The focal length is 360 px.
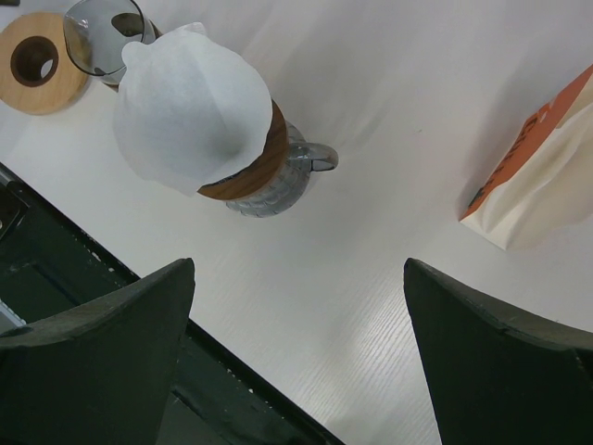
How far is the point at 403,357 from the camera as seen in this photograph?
37.6 cm

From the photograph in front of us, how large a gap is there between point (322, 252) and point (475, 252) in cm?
15.7

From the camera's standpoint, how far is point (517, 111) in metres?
0.369

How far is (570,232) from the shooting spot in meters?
0.358

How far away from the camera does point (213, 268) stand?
0.407m

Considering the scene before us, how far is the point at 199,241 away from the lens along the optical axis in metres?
0.410

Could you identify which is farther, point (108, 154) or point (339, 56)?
point (108, 154)

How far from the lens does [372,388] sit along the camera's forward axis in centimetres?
38.0

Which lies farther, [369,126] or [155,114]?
[369,126]

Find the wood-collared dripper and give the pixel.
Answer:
[261, 156]

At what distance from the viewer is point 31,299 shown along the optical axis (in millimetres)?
431

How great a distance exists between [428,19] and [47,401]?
1.465 ft

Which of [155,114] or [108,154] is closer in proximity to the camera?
[155,114]

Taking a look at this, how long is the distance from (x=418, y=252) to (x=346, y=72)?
8.22 inches

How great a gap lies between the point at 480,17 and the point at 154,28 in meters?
0.327

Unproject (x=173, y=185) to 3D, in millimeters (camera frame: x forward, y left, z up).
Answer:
(228, 80, 25)

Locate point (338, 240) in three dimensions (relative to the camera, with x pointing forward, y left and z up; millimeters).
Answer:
(389, -41, -17)

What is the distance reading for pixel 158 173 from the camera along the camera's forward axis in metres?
0.234
